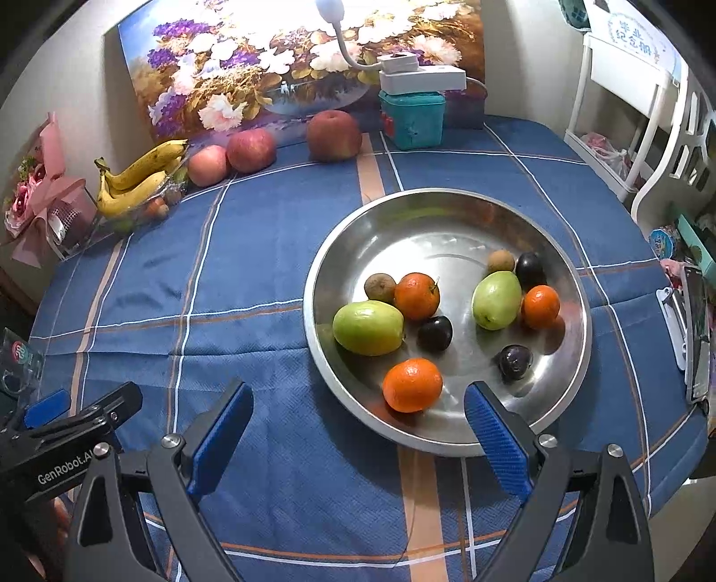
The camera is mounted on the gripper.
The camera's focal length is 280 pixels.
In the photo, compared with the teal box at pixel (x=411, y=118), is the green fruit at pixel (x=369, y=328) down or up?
down

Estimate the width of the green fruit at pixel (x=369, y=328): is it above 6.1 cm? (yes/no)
no

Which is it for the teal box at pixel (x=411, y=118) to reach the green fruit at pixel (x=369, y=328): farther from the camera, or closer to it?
closer

